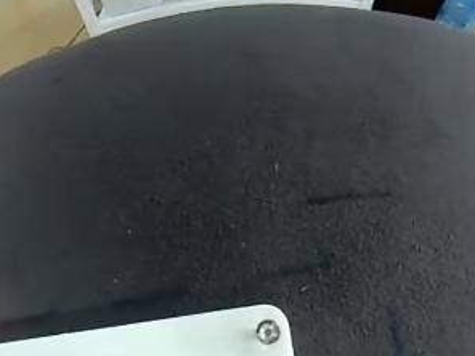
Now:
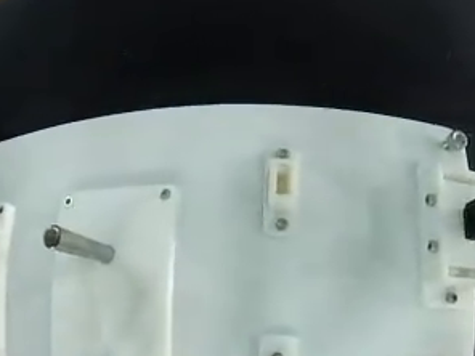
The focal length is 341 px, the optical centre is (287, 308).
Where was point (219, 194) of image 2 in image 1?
out of view
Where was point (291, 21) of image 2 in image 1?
[87, 193]
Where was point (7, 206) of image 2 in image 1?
out of view
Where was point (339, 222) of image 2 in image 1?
out of view
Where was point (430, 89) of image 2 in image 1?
[246, 242]
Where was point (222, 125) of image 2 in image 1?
out of view
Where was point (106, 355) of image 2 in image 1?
out of view
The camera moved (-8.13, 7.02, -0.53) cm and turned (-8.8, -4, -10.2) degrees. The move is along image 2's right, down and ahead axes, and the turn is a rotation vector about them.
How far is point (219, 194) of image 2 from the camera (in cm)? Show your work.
Match in image 1: out of view, so can't triangulate
Depth by eye ~ 13.9 cm
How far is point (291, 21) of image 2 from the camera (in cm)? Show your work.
Match in image 1: (87, 193)
Lens distortion: too large to triangulate
Depth by eye ~ 14.6 cm
